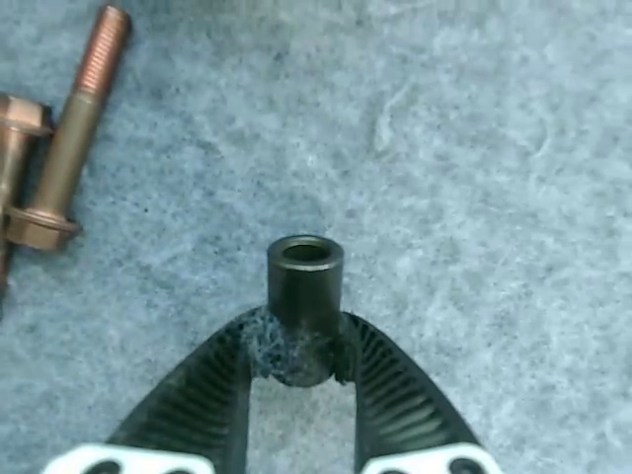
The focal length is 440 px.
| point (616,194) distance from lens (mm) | 136 |
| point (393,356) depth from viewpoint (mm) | 102 |
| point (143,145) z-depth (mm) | 137 |
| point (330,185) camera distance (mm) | 136 |
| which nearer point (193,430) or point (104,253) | point (193,430) |
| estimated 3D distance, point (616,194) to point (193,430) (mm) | 134 |
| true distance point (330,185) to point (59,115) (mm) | 86 |
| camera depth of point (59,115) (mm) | 138 |
